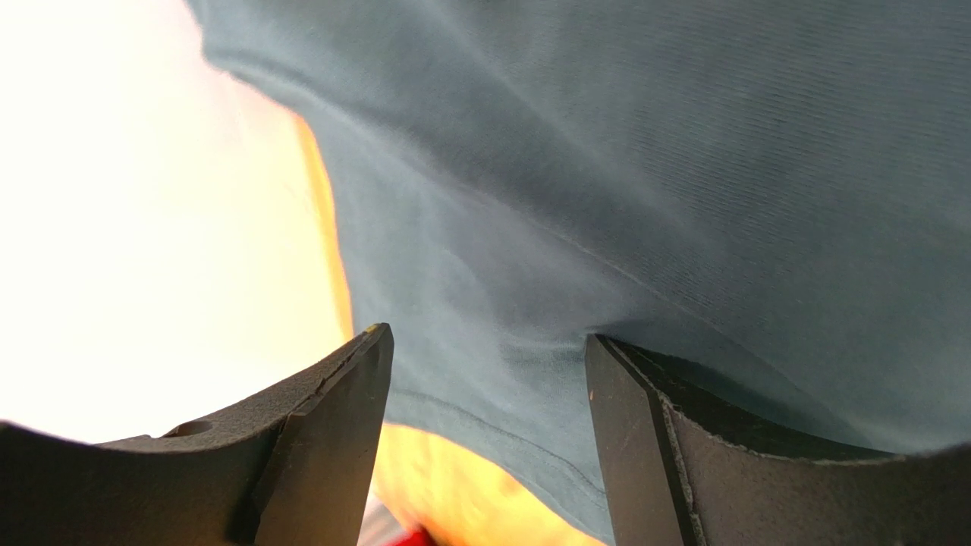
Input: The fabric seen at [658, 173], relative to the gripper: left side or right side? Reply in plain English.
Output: I'd say right.
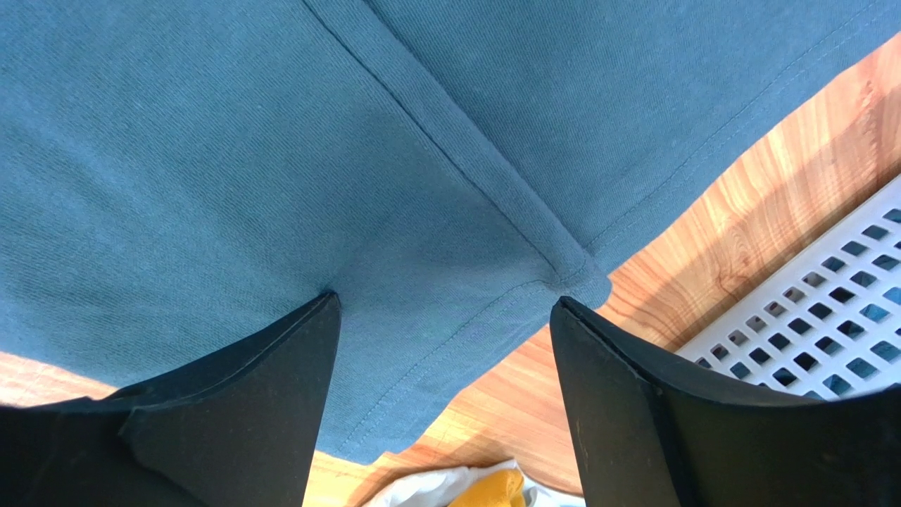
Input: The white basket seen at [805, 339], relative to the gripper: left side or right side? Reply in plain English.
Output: I'd say right.
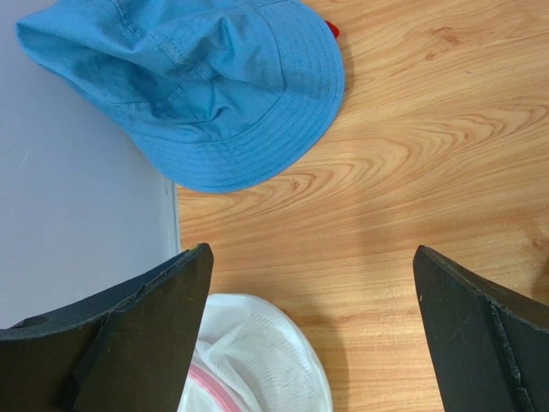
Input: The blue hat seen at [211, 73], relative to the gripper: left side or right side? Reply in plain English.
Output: I'd say left.
